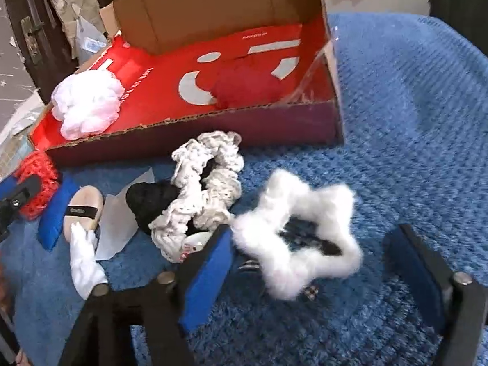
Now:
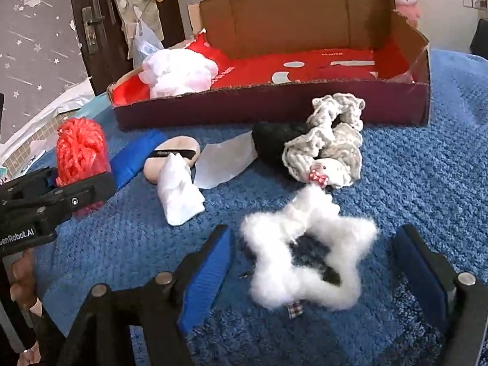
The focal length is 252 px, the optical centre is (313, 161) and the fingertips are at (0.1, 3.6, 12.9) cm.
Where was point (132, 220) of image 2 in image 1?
[64, 285]
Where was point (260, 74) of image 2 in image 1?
[171, 79]
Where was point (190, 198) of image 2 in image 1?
[91, 275]
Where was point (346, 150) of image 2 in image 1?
[218, 217]
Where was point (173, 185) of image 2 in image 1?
[76, 263]
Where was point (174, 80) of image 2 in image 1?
[80, 112]
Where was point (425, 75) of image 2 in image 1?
[329, 87]
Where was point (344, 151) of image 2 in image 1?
[216, 219]
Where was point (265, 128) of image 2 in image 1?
[136, 198]
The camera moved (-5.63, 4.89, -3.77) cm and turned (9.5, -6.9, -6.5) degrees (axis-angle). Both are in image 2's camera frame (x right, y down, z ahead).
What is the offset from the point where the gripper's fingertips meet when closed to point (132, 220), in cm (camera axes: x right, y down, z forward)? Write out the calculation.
Same point in image 1: (64, 285)
Lens distortion: too large to triangulate
Estimated depth ≈ 14.0 cm
Right of the camera ≈ -12.7 cm
Down from the camera ≈ 4.2 cm
Offset = (right, down, depth) - fingertips = (-12.7, 4.2, 14.0) - (0.1, 3.6, 12.9) = (-12.8, 0.6, 1.1) cm
Between the fingers? no
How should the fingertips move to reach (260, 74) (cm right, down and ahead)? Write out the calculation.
Same point in image 1: (171, 79)
Lens distortion: too large to triangulate
Estimated depth ≈ 33.3 cm
Right of the camera ≈ -7.4 cm
Down from the camera ≈ -12.2 cm
Offset = (right, down, depth) - fingertips = (-7.4, -12.2, 33.3) - (0.1, 3.6, 12.9) = (-7.5, -15.8, 20.4) cm
Between the fingers? no
